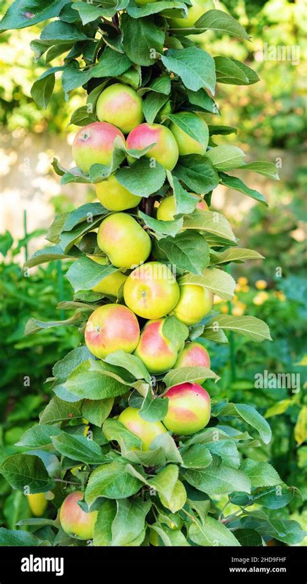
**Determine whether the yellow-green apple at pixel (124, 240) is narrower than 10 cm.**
Yes

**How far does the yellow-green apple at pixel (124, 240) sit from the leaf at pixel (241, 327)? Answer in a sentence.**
As the crow flies, the leaf at pixel (241, 327) to the yellow-green apple at pixel (124, 240) is 21.2 cm.

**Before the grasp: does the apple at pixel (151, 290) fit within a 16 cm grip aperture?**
Yes

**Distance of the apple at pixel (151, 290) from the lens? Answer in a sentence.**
Judging by eye, the apple at pixel (151, 290) is 116.2 cm from the camera.

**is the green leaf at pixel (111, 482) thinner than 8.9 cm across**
Yes

